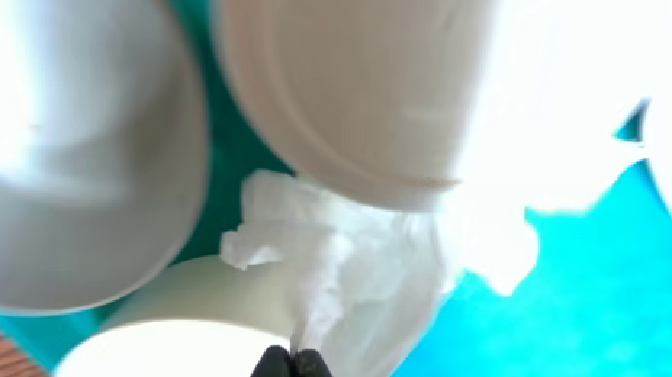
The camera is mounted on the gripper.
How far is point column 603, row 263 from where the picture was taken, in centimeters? 17.5 centimeters
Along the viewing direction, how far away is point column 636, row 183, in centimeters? 15.9 centimeters
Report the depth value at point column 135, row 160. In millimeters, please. 148 millimeters
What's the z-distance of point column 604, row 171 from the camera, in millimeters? 154 millimeters
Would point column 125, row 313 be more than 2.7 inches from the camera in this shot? Yes
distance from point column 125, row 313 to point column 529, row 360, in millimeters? 160 millimeters
